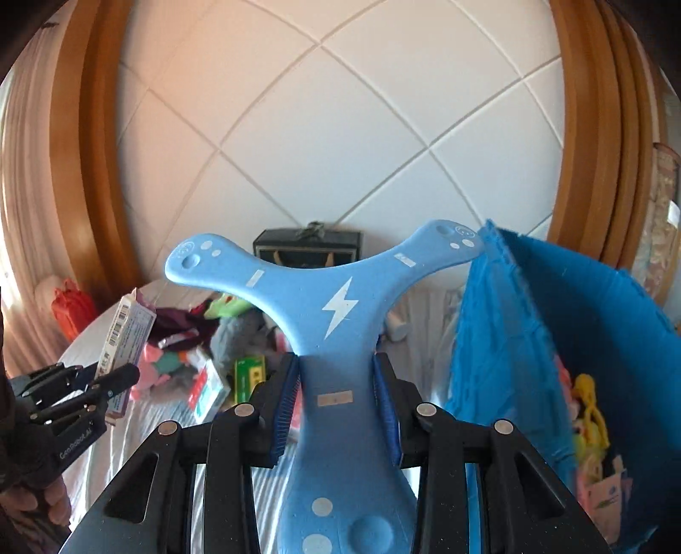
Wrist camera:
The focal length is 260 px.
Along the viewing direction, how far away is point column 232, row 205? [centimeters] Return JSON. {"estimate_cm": 69.0}
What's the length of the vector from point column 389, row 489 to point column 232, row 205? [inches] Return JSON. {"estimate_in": 30.0}
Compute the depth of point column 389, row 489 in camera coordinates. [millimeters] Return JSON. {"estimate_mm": 86}
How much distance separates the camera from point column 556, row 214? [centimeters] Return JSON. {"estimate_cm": 56.4}
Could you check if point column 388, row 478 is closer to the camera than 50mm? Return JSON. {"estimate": false}
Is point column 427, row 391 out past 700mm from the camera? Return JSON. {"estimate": false}
